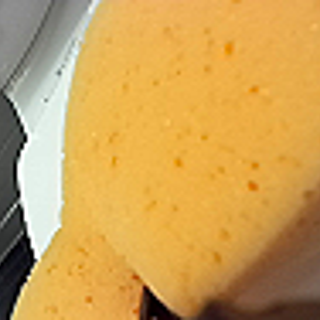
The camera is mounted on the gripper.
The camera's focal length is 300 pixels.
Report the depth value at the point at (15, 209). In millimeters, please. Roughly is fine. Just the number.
947
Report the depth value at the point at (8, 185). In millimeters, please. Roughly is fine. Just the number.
843
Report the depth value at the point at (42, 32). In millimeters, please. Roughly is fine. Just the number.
367
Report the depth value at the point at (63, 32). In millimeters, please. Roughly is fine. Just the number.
356
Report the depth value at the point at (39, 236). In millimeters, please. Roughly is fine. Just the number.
281
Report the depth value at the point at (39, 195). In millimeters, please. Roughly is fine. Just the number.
290
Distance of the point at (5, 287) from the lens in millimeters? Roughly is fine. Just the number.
1085
